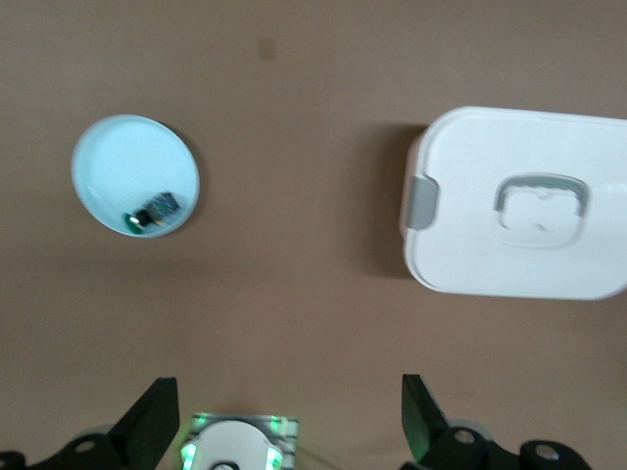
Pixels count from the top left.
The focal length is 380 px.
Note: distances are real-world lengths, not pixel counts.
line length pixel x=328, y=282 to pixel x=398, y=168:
22.3 cm.
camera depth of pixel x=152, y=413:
12.6 cm.
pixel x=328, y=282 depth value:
65.9 cm.
